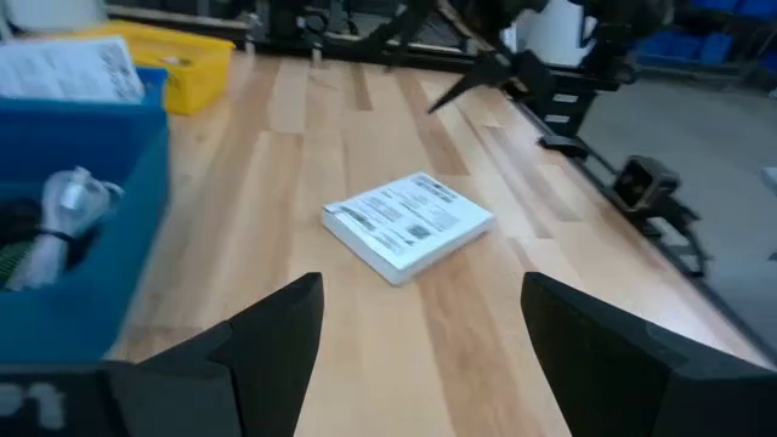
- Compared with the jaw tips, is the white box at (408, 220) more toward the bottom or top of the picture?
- top
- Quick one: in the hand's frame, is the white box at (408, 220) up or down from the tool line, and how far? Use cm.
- down 5.7cm
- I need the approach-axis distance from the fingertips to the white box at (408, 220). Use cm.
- 21.7cm
